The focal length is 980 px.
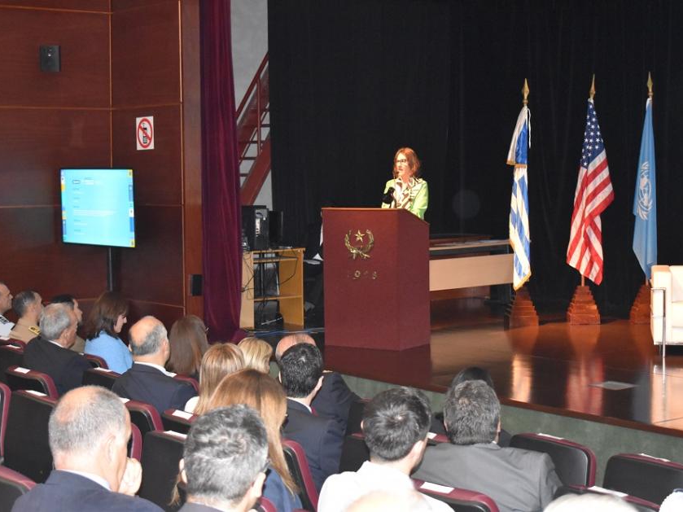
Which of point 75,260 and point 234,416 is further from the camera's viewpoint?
point 75,260

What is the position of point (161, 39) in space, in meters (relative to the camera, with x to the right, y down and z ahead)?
(-1.55, -1.86, 8.45)

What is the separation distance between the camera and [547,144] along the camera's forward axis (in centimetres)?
1129

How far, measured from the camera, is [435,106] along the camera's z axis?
42.0 feet

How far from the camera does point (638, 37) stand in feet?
33.2

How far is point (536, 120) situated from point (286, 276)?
12.2 feet

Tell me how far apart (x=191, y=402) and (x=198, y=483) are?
5.91ft

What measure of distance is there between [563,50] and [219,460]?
9.61 m

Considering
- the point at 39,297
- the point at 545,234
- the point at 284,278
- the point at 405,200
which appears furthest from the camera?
the point at 545,234

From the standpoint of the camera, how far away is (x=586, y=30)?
10.7 metres

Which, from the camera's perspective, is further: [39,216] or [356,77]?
[356,77]

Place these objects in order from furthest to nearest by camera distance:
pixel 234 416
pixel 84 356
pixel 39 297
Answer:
pixel 39 297 > pixel 84 356 > pixel 234 416

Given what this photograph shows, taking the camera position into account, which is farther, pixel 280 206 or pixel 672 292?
pixel 280 206

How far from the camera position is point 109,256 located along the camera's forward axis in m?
9.07

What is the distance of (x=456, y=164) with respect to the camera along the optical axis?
1278 cm

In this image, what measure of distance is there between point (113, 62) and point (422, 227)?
3392 mm

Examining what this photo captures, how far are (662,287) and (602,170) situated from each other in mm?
1882

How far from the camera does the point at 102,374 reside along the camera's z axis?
15.5 feet

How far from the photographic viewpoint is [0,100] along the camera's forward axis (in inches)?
337

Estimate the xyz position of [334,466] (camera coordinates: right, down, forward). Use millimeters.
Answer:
(-26, 760, 3543)

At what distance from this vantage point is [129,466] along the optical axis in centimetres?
273

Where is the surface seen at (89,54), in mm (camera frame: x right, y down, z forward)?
(-2286, -1821, 8898)

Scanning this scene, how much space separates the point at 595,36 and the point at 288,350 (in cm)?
777
